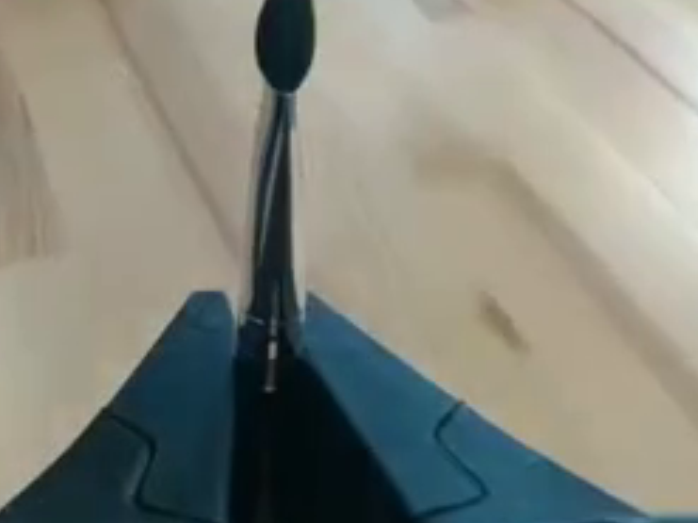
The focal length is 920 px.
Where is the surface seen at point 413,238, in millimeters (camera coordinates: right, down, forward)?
(23, -9, 352)

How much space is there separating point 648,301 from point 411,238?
8.3 cm

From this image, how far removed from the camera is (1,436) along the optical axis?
28.0cm

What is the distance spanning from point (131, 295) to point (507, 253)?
13.8 centimetres

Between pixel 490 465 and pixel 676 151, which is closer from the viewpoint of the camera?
pixel 490 465

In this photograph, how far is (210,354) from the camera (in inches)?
3.41

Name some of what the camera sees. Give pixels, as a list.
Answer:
- thin dark-tipped makeup brush (269, 190)

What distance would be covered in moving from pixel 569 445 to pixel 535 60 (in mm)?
197

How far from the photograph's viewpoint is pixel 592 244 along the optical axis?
36.0 centimetres

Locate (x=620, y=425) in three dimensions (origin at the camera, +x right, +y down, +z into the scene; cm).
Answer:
(8.2, 5.0, 30.9)

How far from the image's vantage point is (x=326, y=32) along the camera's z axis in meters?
0.43

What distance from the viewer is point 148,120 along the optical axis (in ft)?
1.26

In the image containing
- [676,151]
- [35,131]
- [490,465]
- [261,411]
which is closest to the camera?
[490,465]

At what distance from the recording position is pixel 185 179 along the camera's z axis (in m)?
0.36

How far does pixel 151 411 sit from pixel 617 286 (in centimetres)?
29.4

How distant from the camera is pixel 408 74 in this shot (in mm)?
417

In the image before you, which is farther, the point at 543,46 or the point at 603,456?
the point at 543,46

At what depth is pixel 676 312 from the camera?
0.34 metres
